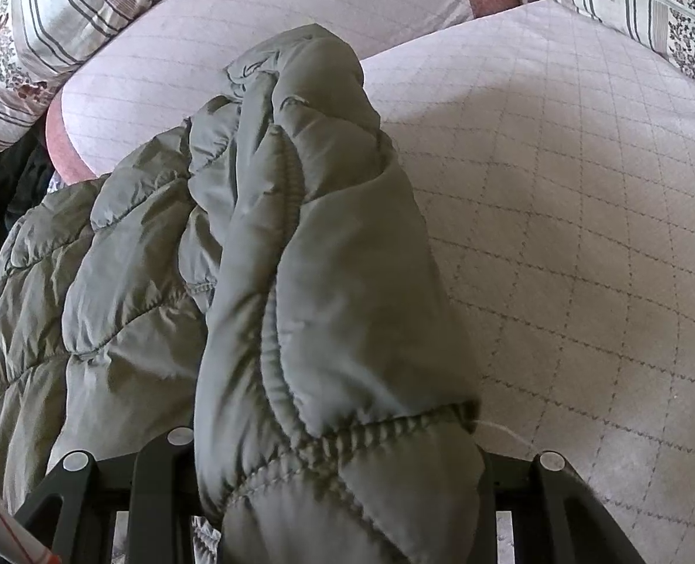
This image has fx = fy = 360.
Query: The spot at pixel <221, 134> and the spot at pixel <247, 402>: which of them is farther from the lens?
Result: the spot at pixel <221, 134>
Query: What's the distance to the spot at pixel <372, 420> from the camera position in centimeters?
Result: 7.0 cm
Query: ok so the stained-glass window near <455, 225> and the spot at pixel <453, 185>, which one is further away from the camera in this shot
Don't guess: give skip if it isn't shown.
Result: skip
